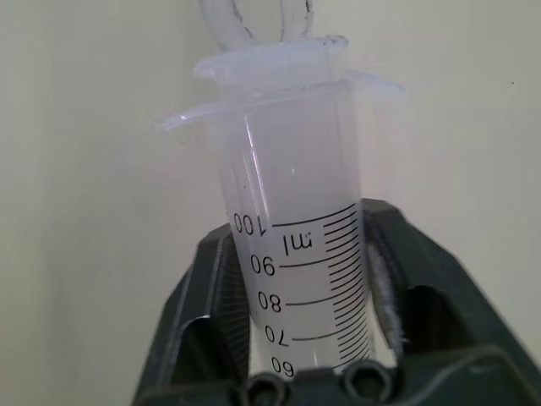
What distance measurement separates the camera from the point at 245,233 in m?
0.078

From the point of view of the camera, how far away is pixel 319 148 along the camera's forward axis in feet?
0.237

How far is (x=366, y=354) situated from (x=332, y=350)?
0.042 feet

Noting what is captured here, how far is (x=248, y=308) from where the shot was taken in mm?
83

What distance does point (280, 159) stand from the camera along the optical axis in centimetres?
7.2

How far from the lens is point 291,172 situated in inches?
2.87

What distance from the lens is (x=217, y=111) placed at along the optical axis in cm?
7.4

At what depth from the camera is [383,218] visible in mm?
75

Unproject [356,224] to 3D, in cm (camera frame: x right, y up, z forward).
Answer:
(2.1, -0.5, 7.8)

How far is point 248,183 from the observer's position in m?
0.074

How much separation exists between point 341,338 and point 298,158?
4.7 cm

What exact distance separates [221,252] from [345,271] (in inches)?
1.16

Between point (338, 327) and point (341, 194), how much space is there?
3.4 cm

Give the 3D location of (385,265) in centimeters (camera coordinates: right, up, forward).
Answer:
(2.4, -1.3, 6.8)

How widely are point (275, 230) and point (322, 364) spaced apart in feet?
0.120

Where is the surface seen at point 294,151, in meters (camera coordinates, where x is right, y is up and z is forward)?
(0.006, 0.010, 0.072)

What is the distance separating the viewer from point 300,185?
0.241ft
